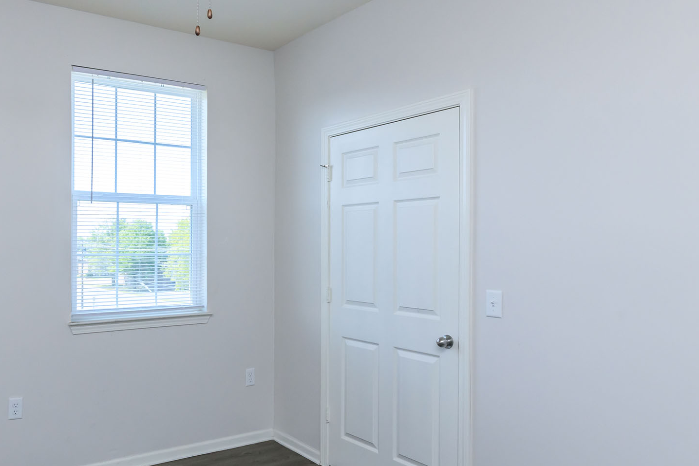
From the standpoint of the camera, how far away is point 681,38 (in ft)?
7.31

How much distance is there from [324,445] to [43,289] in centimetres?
194

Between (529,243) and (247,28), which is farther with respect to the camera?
(247,28)

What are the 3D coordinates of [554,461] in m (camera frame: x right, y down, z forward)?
(0.83, 0.94, 2.48)

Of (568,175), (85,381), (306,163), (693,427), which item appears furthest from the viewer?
(306,163)

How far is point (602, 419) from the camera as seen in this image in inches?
92.2

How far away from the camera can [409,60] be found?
3.19 m

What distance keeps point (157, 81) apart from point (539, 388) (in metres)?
2.80

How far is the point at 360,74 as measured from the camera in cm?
350

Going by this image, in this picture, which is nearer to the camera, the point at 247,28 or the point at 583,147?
the point at 583,147

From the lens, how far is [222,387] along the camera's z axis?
12.7 ft

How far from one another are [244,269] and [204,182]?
2.13 feet

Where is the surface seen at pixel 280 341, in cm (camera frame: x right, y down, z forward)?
(-49, 76, 406)

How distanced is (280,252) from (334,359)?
893 millimetres

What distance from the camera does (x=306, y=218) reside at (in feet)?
12.7

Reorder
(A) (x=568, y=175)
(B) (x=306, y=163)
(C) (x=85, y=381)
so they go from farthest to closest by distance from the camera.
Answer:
1. (B) (x=306, y=163)
2. (C) (x=85, y=381)
3. (A) (x=568, y=175)

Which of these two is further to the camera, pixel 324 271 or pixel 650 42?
pixel 324 271

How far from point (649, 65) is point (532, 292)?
94cm

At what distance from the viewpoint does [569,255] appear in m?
2.49

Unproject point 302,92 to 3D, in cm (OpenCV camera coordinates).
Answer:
(-32, -91, 394)

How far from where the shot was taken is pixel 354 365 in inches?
136

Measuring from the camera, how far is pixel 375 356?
3.33 meters

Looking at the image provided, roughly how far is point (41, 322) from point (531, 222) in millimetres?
2615
